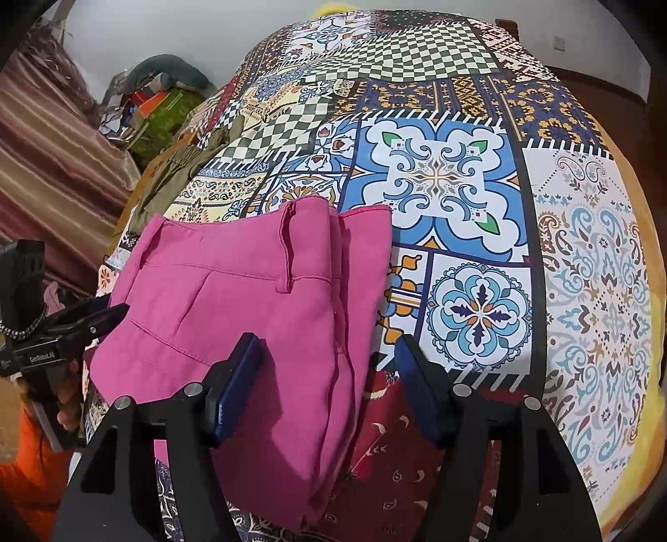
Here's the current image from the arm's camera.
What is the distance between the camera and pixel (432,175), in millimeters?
168 millimeters

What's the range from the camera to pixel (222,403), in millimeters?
69 millimeters

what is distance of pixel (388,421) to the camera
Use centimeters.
10.0 centimeters

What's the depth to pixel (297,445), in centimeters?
8.6 centimeters

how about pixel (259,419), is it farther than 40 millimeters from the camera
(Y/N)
Y

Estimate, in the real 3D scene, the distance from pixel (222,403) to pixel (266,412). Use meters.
0.031 meters

